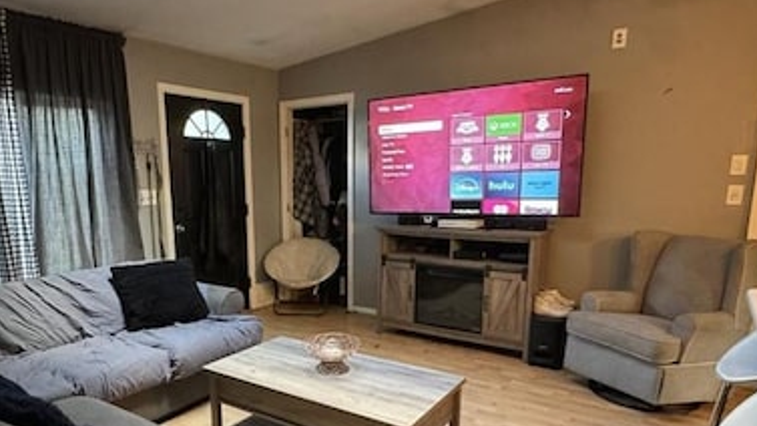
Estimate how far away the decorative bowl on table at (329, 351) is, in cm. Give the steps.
Opposite edges: (308, 347), (357, 347)
True size ≈ 21.4 cm
Apparent size = 357 - 308 = 49 px
Focal length ≈ 510 px
Distance = focal length * true size / apparent size = 510 * 21.4 / 49 = 222.7 cm
